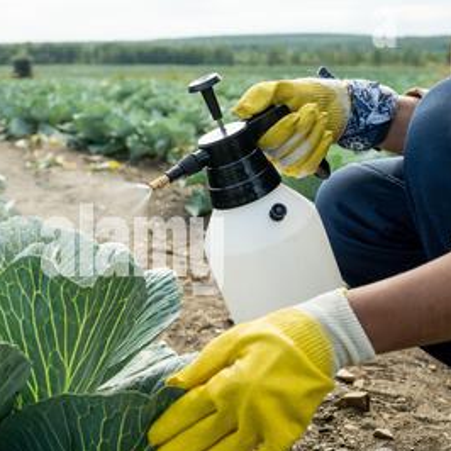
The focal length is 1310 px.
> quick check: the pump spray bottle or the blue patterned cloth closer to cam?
the pump spray bottle
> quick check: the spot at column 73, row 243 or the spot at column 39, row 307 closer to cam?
the spot at column 39, row 307
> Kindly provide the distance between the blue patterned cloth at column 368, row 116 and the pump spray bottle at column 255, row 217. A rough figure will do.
0.4 meters
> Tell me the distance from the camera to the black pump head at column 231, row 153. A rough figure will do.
1.4 meters
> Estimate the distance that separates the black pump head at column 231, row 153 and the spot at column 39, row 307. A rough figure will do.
0.3 meters
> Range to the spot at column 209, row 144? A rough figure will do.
1.4 meters
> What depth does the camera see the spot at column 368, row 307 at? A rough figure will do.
1.2 meters
